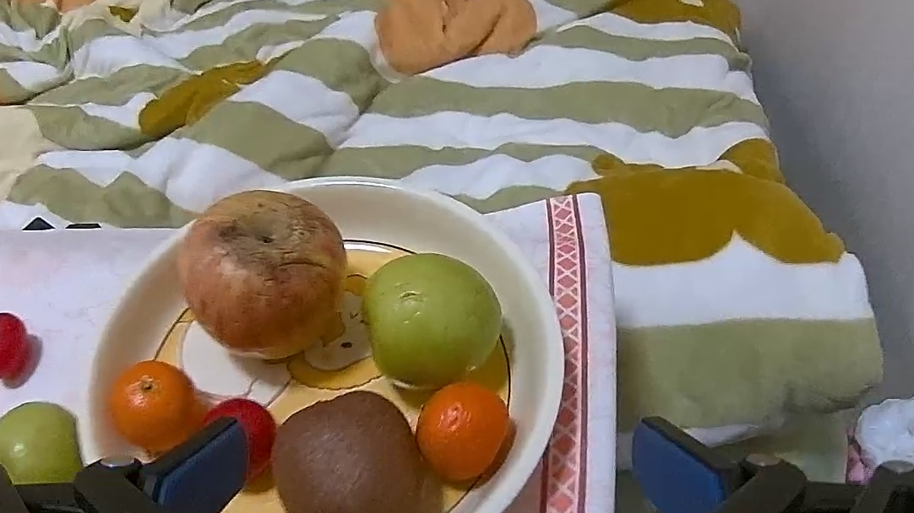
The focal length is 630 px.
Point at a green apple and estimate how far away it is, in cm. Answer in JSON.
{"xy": [433, 314], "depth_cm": 23.2}
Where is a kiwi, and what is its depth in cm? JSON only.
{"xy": [358, 493], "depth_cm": 19.6}
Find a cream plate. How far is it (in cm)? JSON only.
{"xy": [382, 218], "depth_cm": 30.9}
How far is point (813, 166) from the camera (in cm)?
82.1
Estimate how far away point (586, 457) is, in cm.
23.4
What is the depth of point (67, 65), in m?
0.864
